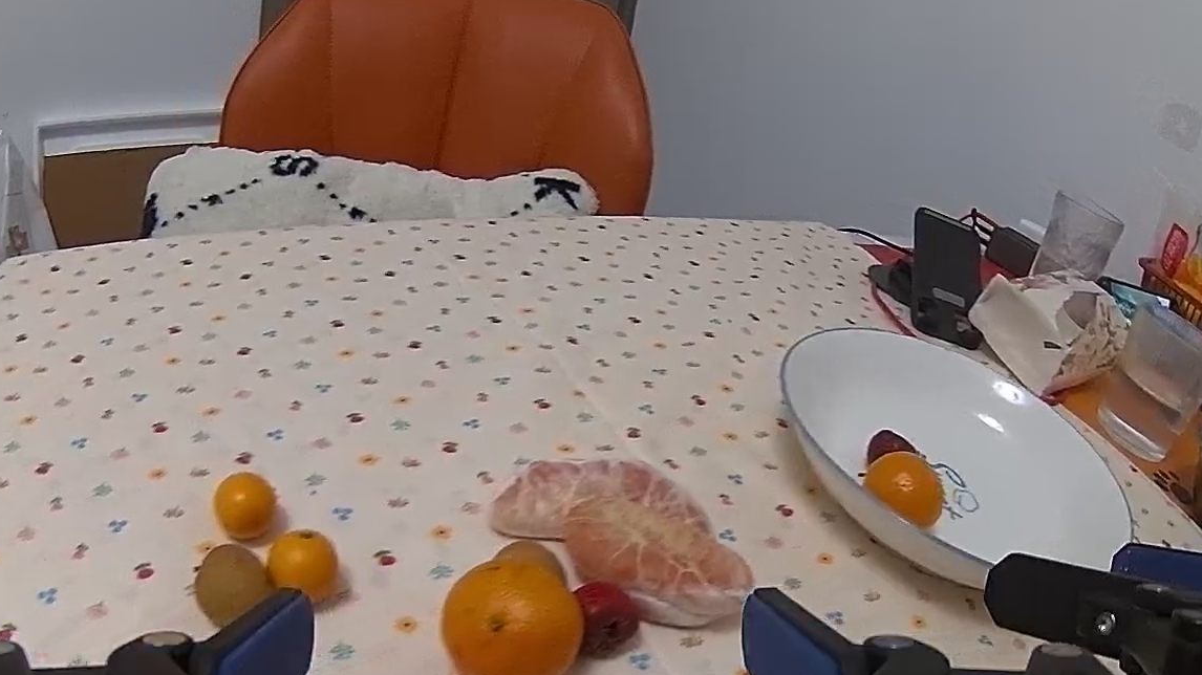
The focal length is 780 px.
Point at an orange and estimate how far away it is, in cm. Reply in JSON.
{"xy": [513, 629], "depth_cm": 22.4}
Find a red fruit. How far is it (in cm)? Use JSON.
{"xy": [612, 614], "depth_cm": 25.2}
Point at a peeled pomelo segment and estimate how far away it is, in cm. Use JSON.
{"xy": [536, 501], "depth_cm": 30.3}
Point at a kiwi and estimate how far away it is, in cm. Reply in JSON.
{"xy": [233, 576], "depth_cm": 23.5}
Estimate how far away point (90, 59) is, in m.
1.33
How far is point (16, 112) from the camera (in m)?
1.32
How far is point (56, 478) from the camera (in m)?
0.28
